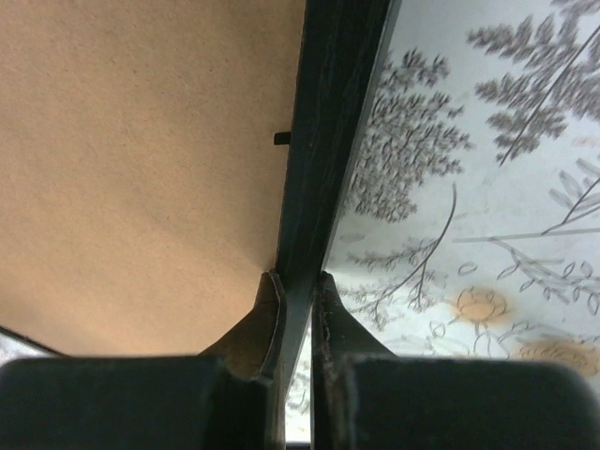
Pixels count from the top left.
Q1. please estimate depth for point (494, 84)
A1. 3.5 in

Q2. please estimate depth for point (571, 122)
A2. 3.5 in

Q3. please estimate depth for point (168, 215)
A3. 6.3 in

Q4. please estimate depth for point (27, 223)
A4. 8.3 in

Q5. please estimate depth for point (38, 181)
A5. 7.0 in

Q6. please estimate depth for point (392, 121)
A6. 4.1 in

